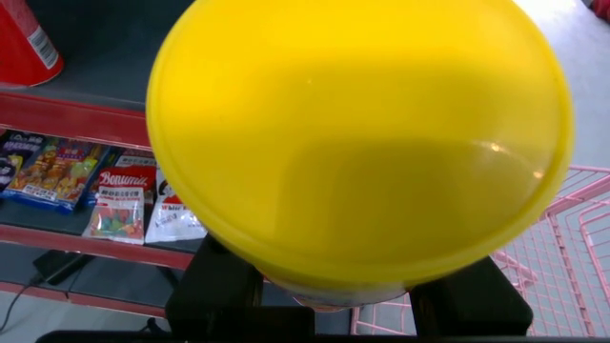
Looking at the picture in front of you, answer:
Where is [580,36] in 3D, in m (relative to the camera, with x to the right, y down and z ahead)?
(2.057, -1.008, 2.334)

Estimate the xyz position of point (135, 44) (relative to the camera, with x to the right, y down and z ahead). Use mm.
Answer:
(-195, -149, 365)

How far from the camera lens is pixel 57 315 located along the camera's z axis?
100.4 centimetres

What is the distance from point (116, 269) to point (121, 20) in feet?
2.806

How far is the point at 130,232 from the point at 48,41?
1.461ft

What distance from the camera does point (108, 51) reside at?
0.353 metres

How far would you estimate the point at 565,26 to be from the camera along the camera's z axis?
2.390 meters

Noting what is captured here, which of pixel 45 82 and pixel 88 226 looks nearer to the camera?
pixel 45 82

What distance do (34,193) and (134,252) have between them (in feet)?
0.815

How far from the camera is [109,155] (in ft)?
2.414

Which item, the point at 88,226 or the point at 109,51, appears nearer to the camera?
the point at 109,51

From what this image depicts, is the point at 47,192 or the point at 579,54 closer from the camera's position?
the point at 47,192

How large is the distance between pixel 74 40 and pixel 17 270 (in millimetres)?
958

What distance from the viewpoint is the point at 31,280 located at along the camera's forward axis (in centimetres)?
94.7

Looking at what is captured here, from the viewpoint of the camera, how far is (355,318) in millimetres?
947

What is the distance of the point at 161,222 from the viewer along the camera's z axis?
658mm

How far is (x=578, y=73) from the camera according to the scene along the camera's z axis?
2091 millimetres
